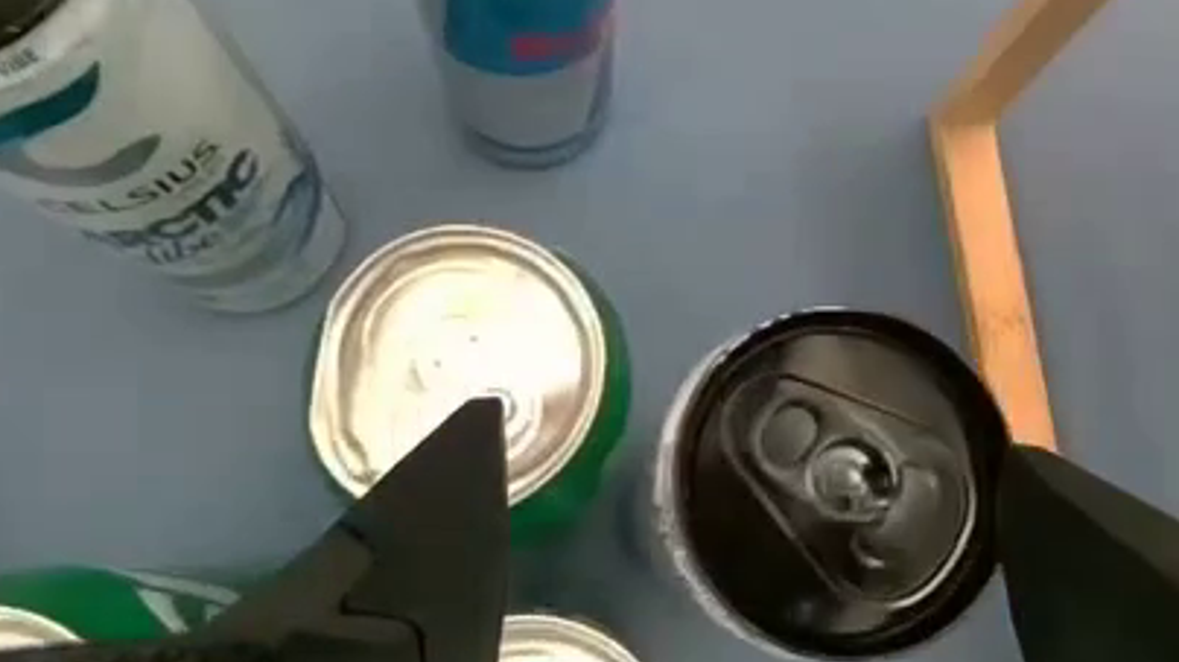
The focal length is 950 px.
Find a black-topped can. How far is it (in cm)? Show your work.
Location: (836, 435)
Edges: (807, 657), (846, 310)
Span in pixels = √((846 - 807)² + (657 - 310)²) = 349 px
Physical span ≈ 5.0 cm
Distance = focal length · physical span / span in pixels = 950 · 5.0 / 349 = 13.6 cm
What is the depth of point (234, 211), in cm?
21.8
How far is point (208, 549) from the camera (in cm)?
26.1
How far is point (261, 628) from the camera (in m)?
0.061
